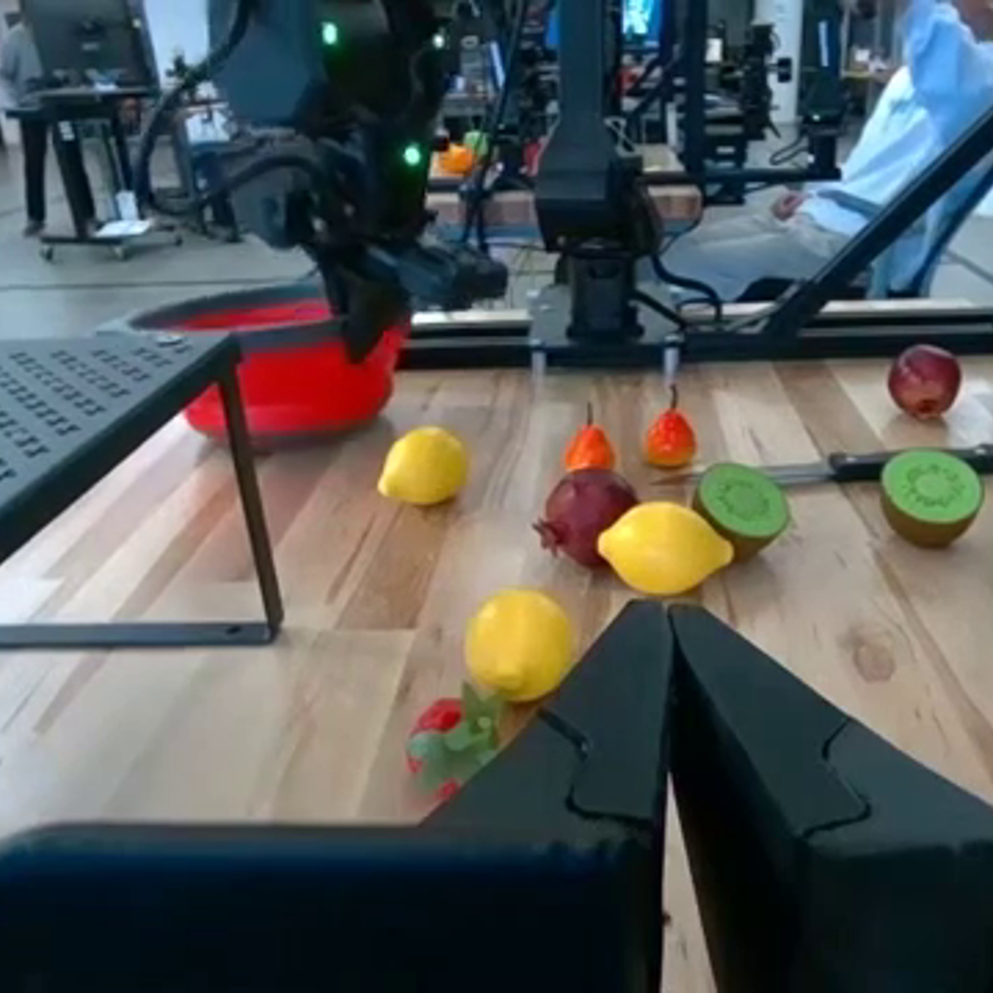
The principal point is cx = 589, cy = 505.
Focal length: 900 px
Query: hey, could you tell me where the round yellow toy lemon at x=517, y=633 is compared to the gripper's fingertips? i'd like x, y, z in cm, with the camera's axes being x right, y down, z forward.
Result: (-3.7, 3.0, 23.8)
